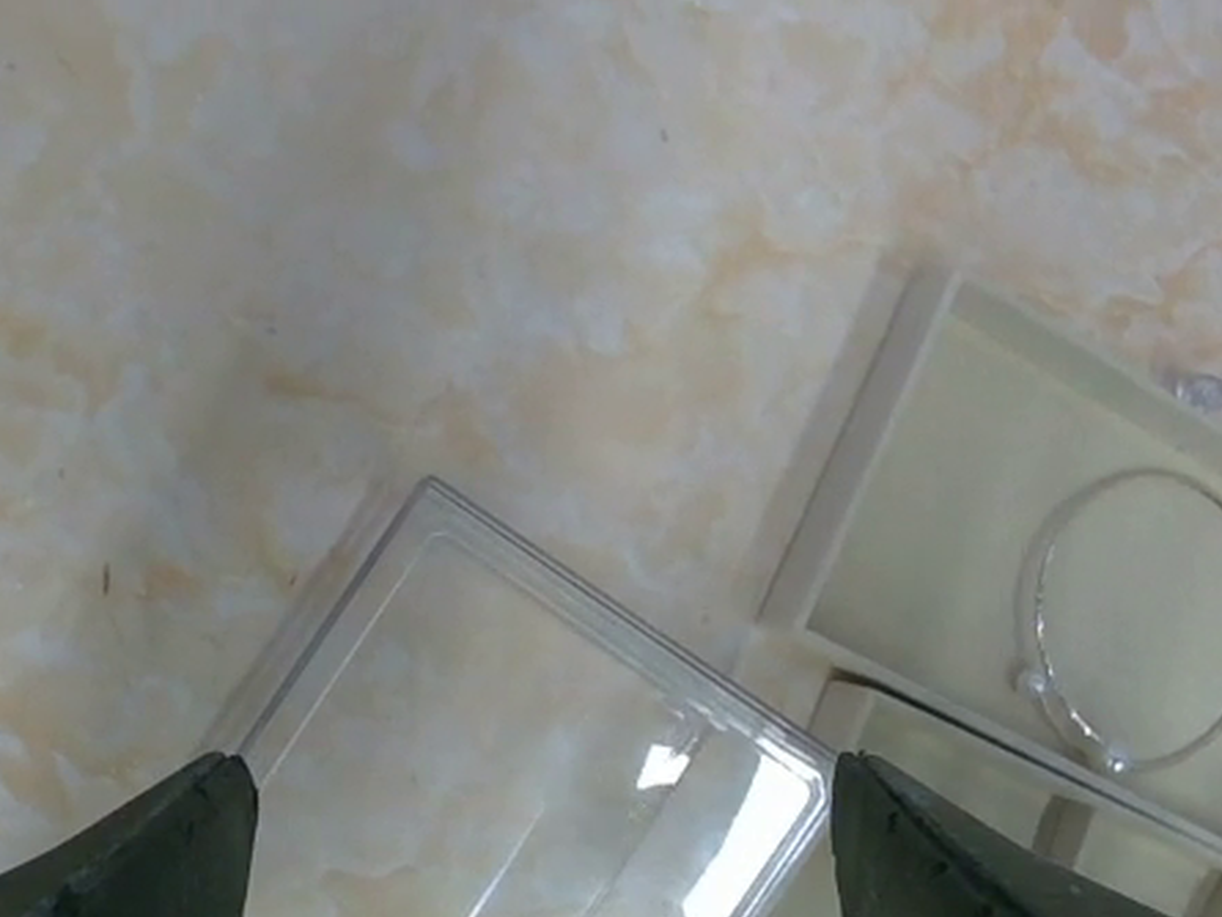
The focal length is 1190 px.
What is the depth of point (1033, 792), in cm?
43.3
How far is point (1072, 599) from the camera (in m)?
0.434
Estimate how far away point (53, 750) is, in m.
0.362
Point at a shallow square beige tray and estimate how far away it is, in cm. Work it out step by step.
Pixel: (1000, 418)
Edge pixels: (1022, 747), (1188, 409)
Span in pixels = sqrt((1188 - 1022)^2 + (747 - 409)^2) = 377 px
Actual span ≈ 13.5 cm
Distance = focal length * actual span / span in pixels = 1190 * 13.5 / 377 = 42.6 cm
